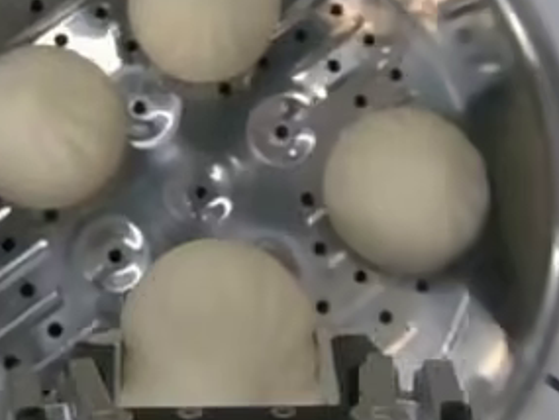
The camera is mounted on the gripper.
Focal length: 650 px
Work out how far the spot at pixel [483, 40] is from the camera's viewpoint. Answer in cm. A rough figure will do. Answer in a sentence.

It's about 30cm away.

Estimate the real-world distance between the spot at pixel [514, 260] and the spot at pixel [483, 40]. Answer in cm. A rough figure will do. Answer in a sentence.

The distance is about 10cm.

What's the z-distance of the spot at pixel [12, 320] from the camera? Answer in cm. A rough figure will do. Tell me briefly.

About 29cm.

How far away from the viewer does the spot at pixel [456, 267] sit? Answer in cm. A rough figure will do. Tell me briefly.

Approximately 32cm.

